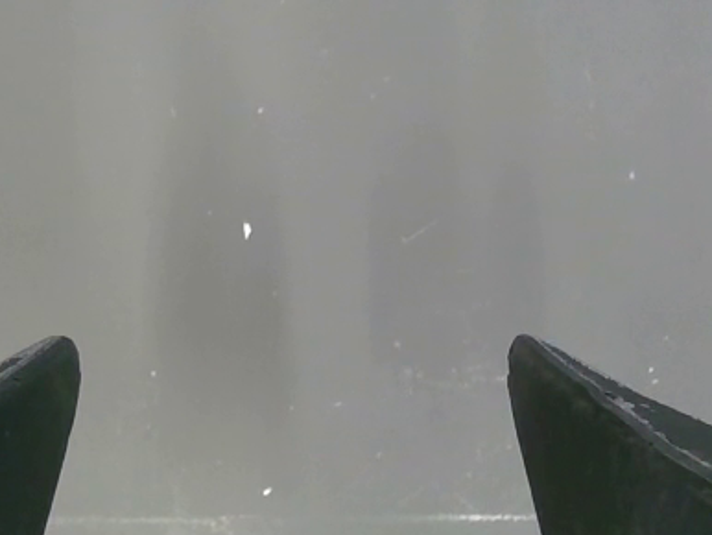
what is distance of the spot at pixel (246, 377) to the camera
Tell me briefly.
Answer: It's 29.6 cm away.
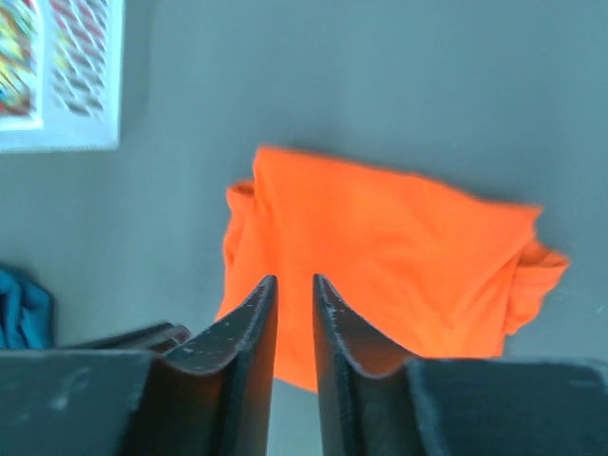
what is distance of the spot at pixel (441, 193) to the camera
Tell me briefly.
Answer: It's 27.4 cm away.
